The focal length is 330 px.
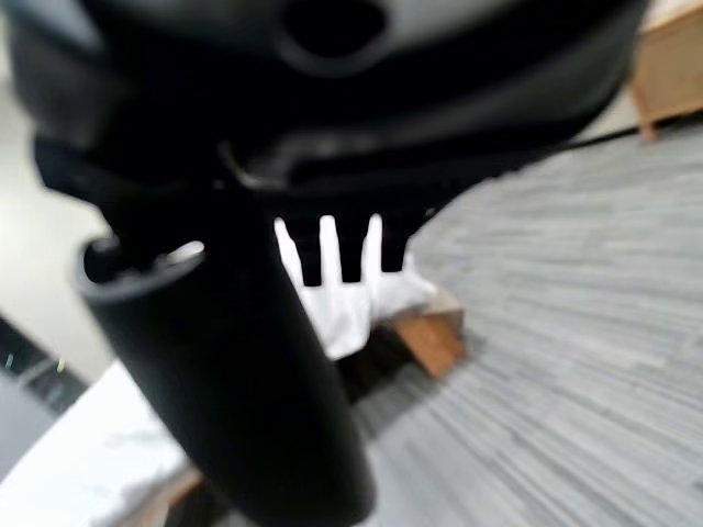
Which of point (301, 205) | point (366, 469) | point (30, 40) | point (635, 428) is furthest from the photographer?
point (635, 428)

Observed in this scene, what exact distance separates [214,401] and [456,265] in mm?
1837

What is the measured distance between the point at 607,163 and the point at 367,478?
2011 mm

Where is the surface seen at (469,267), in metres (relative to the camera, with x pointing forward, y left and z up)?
(1.683, -0.604, 0.038)

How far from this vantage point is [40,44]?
0.04 metres

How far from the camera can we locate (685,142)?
129.2 cm

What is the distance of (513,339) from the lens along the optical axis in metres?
1.09

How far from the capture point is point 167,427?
74 mm

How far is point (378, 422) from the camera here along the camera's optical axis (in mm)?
1228

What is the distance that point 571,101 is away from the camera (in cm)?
5.2

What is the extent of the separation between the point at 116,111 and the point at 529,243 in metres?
1.67

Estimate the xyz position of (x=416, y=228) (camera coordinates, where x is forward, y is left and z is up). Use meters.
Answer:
(0.104, -0.021, 0.015)

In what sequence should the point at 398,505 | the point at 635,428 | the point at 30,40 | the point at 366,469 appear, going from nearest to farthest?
the point at 30,40, the point at 366,469, the point at 635,428, the point at 398,505

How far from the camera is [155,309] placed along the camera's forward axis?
0.06 metres

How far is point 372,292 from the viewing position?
92.8 cm

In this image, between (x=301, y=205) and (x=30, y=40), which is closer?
(x=30, y=40)

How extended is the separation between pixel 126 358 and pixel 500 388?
1.08 metres

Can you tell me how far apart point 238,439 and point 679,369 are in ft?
3.19

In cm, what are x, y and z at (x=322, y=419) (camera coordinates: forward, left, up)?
(7.4, 0.6, -3.2)

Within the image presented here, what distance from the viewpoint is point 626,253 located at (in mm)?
1061

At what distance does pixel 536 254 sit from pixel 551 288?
27.1 centimetres

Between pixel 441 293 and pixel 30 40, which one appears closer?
pixel 30 40

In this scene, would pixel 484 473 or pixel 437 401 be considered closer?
pixel 484 473
